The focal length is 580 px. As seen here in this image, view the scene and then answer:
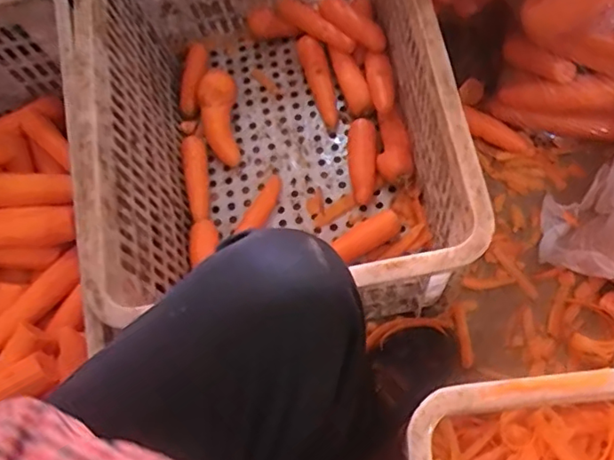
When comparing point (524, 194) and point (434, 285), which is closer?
point (434, 285)

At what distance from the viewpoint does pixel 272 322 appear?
0.36 metres

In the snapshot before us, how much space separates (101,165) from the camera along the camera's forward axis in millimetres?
557

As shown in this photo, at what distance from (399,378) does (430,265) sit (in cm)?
24.3

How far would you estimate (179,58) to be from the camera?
89.0 centimetres

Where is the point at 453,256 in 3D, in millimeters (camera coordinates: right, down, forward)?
(127, 22, 487)

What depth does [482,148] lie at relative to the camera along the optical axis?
79.6 cm

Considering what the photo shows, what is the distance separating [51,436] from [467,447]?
1.460ft

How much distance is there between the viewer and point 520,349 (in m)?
0.72

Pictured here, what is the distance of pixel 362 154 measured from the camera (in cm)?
76.8

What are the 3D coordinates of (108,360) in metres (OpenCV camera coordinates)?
(-0.124, 0.084, 0.387)

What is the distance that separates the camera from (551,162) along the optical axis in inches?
30.76

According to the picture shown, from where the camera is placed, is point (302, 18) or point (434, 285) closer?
point (434, 285)

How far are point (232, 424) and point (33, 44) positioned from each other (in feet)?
1.82

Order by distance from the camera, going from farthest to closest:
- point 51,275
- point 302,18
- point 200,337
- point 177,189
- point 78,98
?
point 302,18
point 177,189
point 51,275
point 78,98
point 200,337

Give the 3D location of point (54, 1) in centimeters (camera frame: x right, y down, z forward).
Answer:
(-25.4, -23.4, 62.6)

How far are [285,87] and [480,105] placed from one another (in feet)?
0.93

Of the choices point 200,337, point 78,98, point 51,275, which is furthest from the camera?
point 51,275

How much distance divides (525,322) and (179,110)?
1.813 ft

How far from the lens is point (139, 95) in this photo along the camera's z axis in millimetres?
690

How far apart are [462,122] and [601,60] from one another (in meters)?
0.23

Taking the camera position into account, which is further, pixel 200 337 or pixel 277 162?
pixel 277 162

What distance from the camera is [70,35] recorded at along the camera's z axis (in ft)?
1.98
